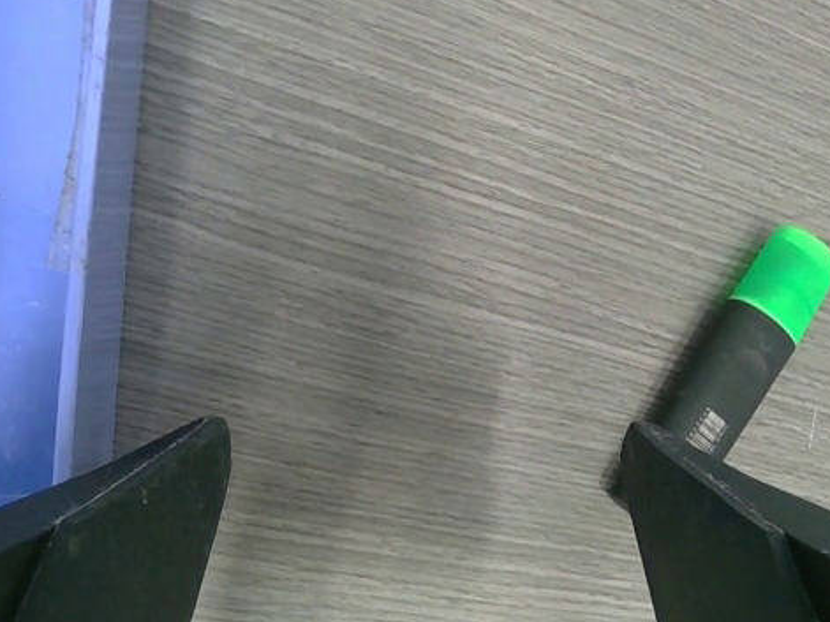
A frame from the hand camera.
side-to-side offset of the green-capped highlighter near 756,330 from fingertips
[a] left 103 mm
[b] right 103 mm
b
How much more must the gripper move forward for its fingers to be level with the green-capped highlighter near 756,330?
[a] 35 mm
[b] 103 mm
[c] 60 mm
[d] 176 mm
c
